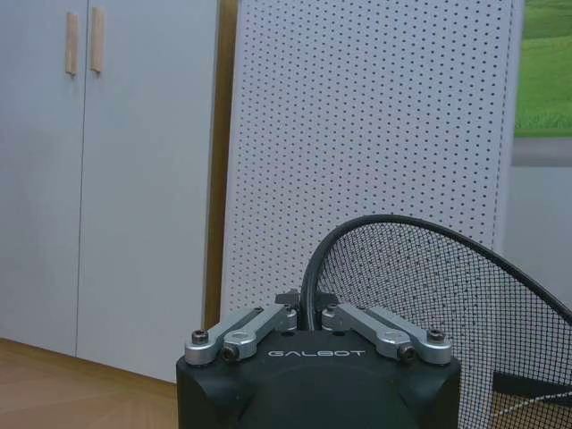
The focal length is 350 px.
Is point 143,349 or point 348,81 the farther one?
point 143,349

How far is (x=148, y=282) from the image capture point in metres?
0.876

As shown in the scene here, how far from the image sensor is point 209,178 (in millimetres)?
816

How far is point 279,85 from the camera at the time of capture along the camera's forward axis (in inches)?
28.61

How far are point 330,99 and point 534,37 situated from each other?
30.56 inches

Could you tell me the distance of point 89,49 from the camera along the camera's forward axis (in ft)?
3.037

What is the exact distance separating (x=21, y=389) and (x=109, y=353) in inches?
10.38

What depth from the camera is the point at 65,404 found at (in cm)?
87.9

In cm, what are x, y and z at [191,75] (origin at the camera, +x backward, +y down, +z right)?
(-82.6, -33.8, -22.5)

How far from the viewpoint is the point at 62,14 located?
95.6 cm

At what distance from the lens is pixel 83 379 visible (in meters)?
0.994

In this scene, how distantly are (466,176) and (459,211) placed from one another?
0.062 m

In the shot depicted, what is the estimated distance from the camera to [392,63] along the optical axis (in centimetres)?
65.3

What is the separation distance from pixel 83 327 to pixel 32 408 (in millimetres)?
206

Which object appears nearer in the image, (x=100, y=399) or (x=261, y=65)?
(x=261, y=65)

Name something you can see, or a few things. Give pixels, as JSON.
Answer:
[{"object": "wire-mesh trash bin", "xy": [438, 305]}]

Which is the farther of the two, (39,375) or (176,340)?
(39,375)

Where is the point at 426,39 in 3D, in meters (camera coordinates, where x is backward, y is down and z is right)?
(-0.633, -0.325, 0.253)
